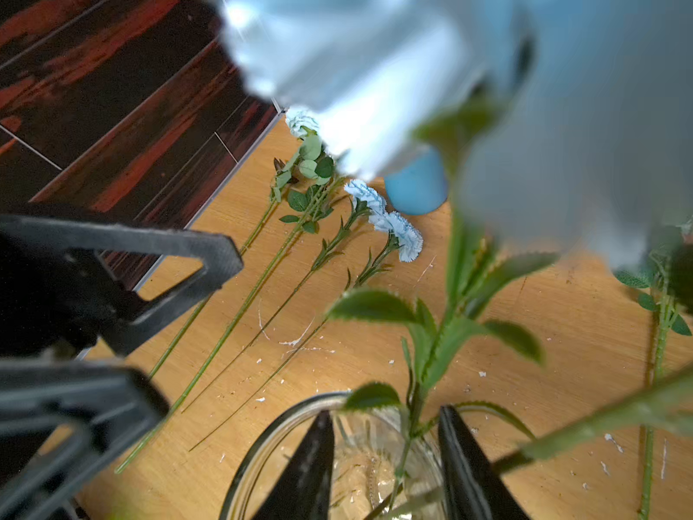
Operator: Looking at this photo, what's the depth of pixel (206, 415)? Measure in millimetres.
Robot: ~387 millimetres
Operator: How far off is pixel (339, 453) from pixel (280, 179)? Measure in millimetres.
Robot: ~421 millimetres
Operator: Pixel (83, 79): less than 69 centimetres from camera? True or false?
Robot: True
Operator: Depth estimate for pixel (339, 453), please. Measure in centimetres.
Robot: ~19.2 centimetres
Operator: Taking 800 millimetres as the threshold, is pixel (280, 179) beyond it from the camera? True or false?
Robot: False
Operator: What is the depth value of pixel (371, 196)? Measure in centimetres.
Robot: ~41.1 centimetres
